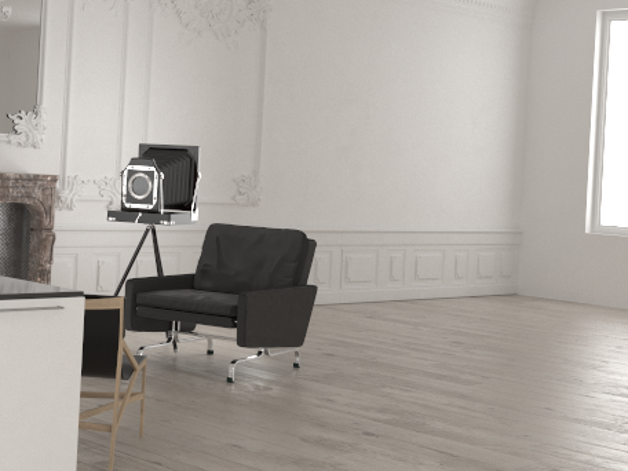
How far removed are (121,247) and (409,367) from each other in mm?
3124

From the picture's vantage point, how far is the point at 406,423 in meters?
6.89

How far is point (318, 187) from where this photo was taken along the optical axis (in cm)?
1258

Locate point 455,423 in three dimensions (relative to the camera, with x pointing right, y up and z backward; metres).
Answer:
(0.78, -1.05, -6.99)

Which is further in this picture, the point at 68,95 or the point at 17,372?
the point at 68,95

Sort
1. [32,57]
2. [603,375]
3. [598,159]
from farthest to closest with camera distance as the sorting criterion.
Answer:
[598,159], [32,57], [603,375]

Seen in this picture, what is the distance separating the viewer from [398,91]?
13.4 meters

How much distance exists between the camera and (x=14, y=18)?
9.78 m

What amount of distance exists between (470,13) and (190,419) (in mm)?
8759

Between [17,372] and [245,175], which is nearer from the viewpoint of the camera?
[17,372]

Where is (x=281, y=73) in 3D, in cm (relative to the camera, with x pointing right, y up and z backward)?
(-32, 161, -1208)

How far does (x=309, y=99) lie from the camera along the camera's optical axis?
12.4 m

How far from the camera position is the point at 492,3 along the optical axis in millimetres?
14499

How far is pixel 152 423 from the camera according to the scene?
643 centimetres

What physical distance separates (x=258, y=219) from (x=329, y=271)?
3.93 feet

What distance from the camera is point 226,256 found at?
8.65 m

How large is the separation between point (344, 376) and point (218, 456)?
2.61m

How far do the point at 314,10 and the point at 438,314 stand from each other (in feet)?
10.9

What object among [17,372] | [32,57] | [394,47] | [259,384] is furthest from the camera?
[394,47]

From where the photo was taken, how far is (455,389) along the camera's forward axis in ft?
26.7

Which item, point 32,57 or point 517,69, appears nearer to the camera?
point 32,57

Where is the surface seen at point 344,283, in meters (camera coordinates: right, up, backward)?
(0.32, -0.50, -12.99)

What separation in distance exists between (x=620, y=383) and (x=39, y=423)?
5.46 metres
